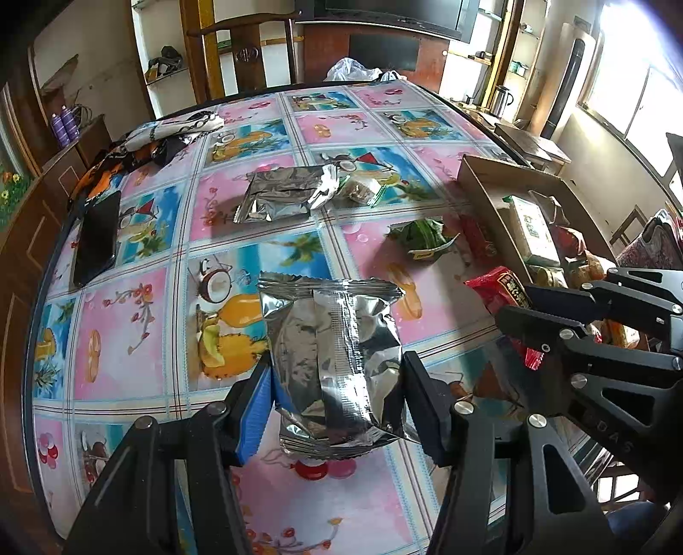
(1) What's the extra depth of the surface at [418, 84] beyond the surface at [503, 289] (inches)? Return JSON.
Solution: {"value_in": 52.5}
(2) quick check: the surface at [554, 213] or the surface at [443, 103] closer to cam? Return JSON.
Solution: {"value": "surface at [554, 213]"}
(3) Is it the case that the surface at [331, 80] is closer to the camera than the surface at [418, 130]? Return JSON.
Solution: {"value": false}
